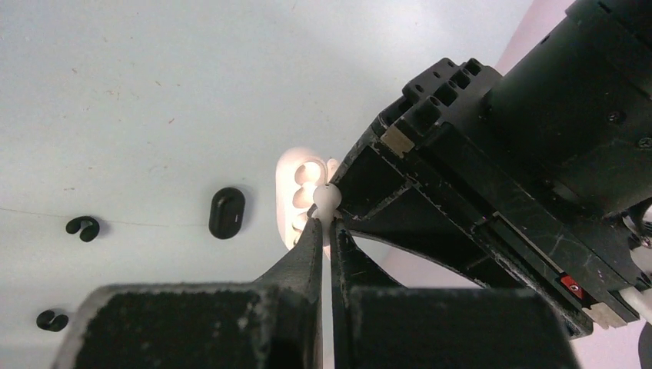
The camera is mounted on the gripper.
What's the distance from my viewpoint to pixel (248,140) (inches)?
About 15.1 inches.

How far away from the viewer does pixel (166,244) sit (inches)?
About 15.0 inches.

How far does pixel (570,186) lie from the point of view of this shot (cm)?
About 9.6 centimetres.

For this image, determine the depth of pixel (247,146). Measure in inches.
About 15.2 inches.

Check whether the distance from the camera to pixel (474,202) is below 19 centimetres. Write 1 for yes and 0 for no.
1

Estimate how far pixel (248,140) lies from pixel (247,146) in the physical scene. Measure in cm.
About 0.8 centimetres.

